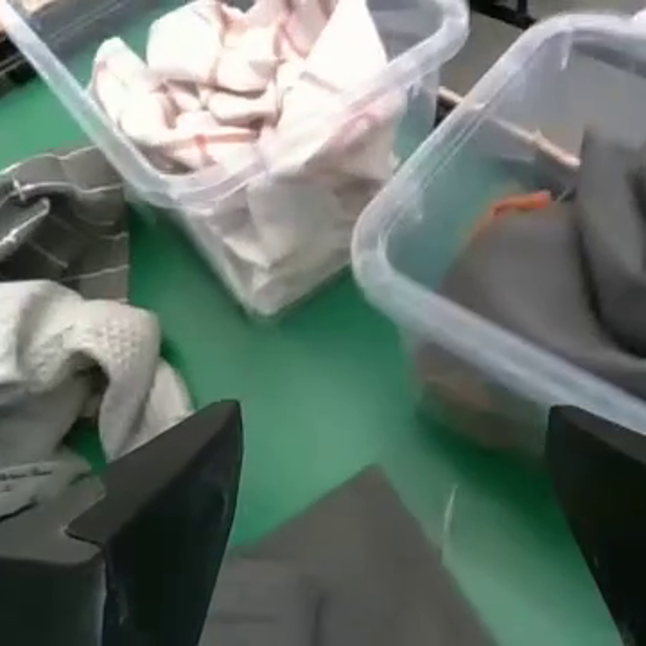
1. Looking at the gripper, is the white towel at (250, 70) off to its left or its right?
Should be left.
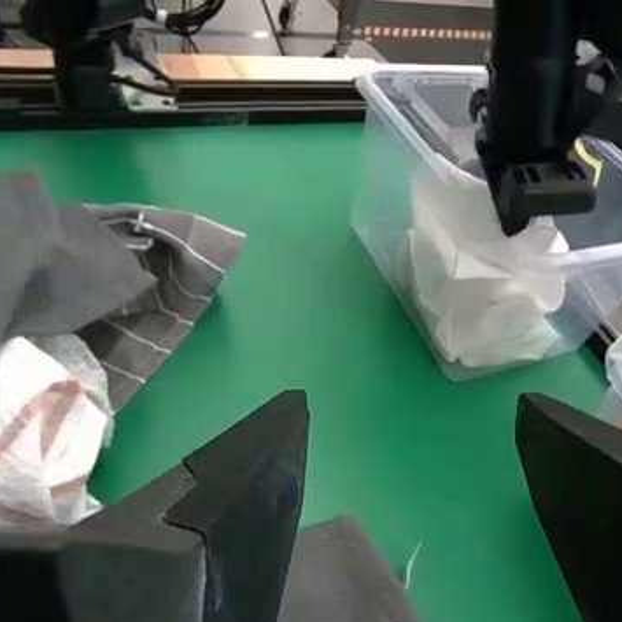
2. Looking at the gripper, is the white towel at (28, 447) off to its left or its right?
Should be left.
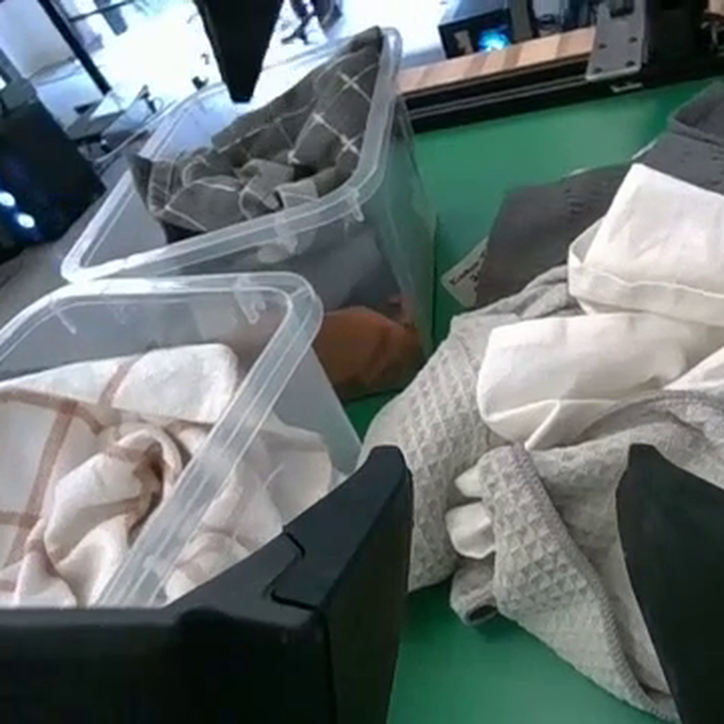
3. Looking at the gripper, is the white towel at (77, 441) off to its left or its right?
Should be left.
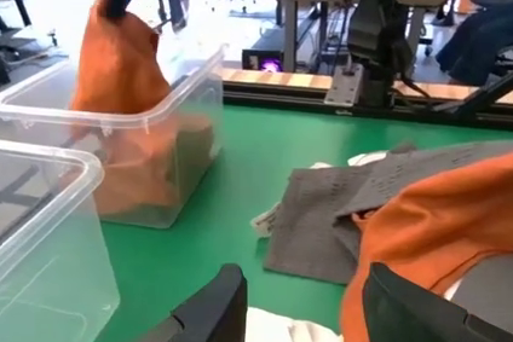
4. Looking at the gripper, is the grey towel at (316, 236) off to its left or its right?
Should be right.
